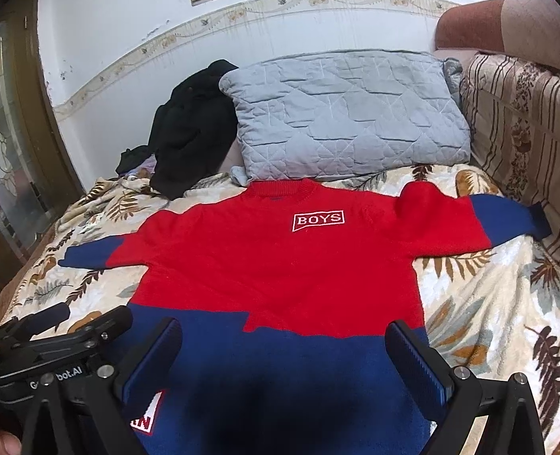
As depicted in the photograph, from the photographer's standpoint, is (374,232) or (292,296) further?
(374,232)

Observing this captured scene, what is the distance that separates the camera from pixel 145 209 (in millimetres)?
593

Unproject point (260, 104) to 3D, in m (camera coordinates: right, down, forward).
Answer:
(-0.044, -0.281, 0.509)

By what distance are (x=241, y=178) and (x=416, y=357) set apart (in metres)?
0.518

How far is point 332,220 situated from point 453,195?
0.242 m

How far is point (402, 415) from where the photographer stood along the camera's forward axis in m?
0.138

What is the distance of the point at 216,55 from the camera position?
740 mm

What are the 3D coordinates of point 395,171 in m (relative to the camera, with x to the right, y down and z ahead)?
(0.241, -0.121, 0.464)

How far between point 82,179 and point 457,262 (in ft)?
5.326

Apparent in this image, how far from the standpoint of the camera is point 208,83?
0.703m

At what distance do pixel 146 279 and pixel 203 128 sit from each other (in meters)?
0.438

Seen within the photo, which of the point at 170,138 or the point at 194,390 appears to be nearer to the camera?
the point at 194,390

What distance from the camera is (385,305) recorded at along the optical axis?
0.802ft

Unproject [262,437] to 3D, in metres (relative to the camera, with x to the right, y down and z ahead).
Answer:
(-0.015, 0.175, 0.150)

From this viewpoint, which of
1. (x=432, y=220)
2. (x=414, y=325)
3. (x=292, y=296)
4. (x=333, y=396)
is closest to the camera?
(x=333, y=396)

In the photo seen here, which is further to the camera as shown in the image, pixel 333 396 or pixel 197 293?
pixel 197 293

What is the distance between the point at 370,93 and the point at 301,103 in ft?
0.526

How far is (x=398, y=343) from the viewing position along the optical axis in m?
0.089

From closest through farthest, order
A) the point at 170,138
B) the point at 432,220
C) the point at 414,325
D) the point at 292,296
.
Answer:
the point at 414,325, the point at 292,296, the point at 432,220, the point at 170,138

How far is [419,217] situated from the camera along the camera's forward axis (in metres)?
0.330

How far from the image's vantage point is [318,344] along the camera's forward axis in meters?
0.223

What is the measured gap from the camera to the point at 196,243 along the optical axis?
40.8cm

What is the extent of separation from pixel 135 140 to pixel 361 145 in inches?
40.74
